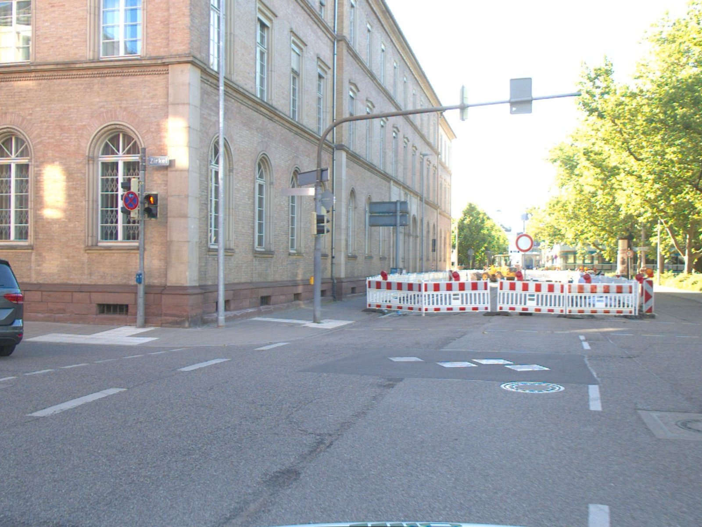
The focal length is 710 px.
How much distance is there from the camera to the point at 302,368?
33.2 feet

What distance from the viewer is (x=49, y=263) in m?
17.5

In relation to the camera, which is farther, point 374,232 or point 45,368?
point 374,232

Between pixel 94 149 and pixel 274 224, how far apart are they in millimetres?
6357

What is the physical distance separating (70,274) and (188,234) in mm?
3242

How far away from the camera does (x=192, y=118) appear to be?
16.6 metres

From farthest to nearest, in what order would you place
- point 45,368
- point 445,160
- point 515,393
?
point 445,160 → point 45,368 → point 515,393

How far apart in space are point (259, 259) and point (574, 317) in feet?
31.6

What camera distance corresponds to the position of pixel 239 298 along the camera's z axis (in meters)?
19.3

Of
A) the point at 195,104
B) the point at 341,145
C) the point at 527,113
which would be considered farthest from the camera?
the point at 341,145

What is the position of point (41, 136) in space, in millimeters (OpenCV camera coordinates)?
(-7585, -2965, 17518)

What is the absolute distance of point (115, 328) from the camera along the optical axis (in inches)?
645

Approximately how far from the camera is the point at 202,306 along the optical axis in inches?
666

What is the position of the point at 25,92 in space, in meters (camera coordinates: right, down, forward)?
(-8.04, -4.01, 17.67)

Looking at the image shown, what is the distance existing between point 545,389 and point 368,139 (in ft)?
87.9

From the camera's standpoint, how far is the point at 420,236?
160ft

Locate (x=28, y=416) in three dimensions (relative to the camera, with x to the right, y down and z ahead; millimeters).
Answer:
(-3209, 1450, 7149)

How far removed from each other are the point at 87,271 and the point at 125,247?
3.81ft

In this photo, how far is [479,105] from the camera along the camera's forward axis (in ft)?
60.3

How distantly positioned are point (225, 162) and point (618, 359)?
38.0 ft

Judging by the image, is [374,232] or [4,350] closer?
[4,350]

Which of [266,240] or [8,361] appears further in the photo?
[266,240]

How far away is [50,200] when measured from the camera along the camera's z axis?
57.4 feet
